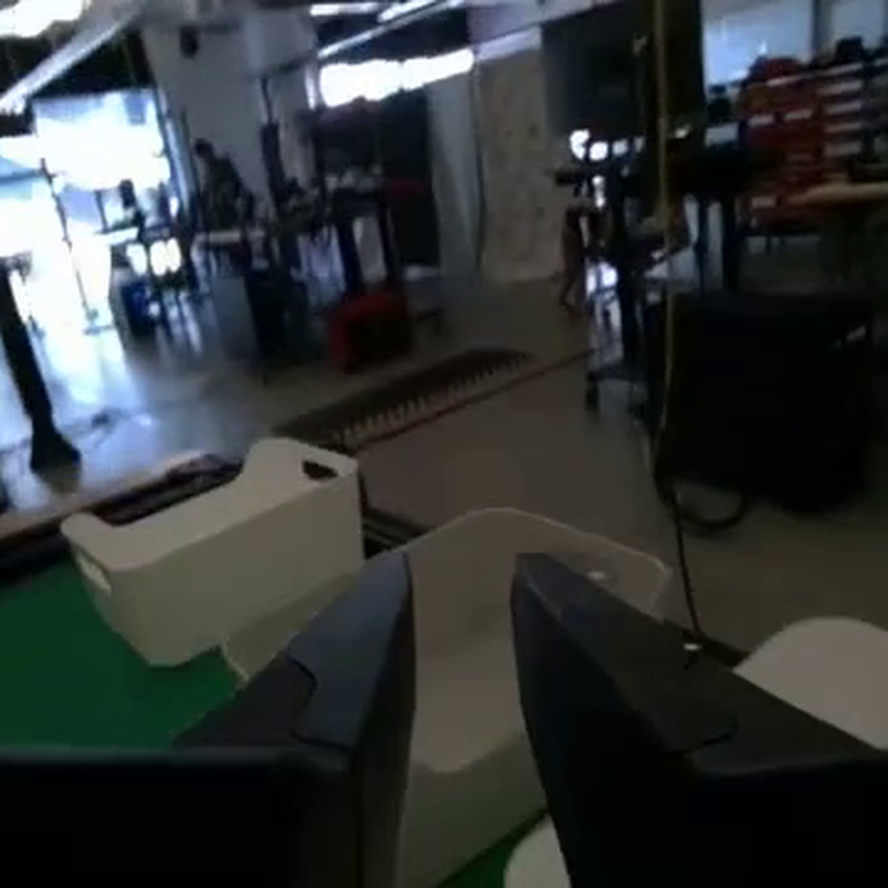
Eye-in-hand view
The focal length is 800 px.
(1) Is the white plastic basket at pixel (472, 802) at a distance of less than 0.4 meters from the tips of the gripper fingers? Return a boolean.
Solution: True
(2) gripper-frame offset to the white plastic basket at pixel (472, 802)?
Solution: Right 0.022 meters, down 0.201 meters and forward 0.166 meters
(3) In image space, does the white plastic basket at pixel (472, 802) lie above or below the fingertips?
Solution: Below
